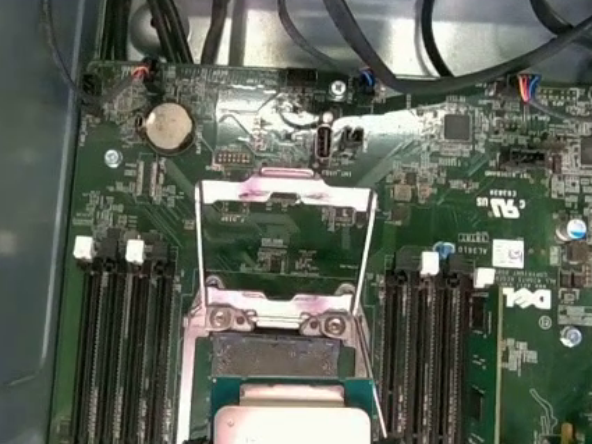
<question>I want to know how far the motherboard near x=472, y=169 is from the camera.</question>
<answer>9.4 inches.</answer>
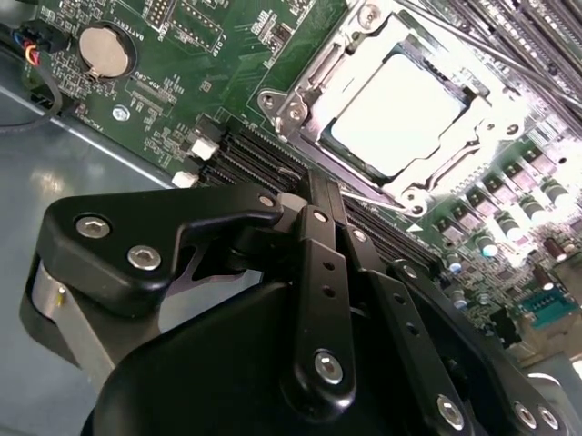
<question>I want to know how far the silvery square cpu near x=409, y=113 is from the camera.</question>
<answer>5.9 inches.</answer>
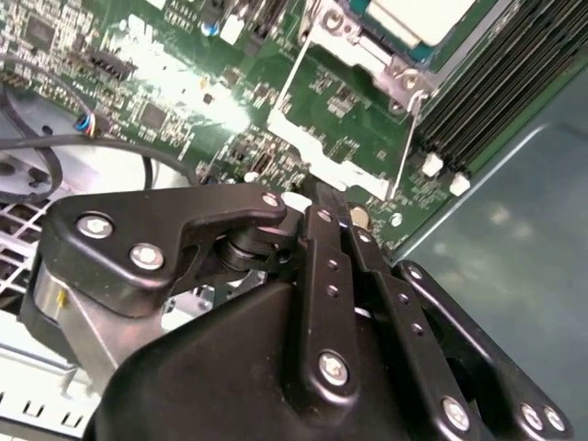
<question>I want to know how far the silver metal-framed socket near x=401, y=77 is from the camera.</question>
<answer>6.7 inches.</answer>
